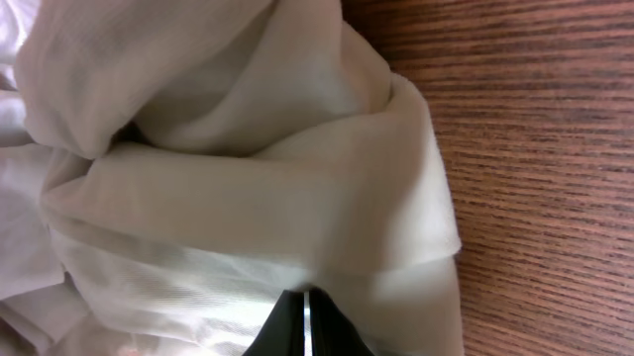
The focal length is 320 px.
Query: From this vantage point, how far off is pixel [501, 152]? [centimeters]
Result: 6.6
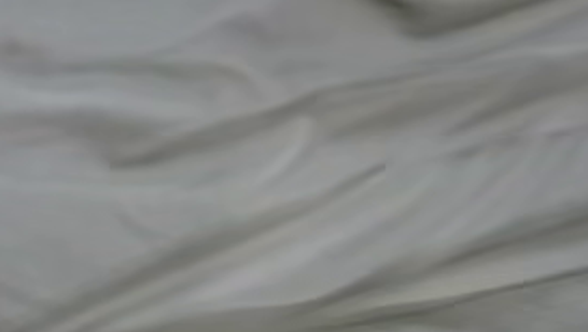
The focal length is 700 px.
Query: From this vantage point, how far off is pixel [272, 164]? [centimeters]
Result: 27.0
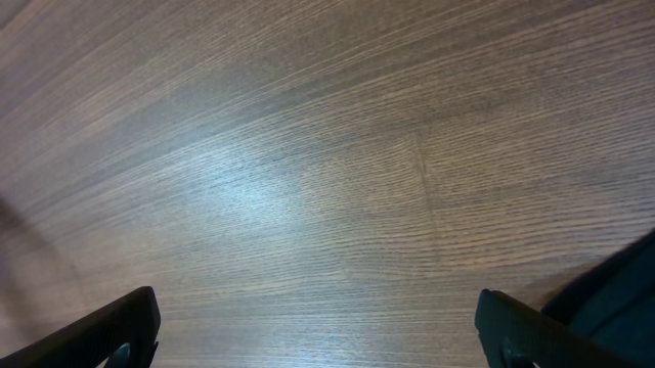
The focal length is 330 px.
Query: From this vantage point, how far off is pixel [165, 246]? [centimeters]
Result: 34.4
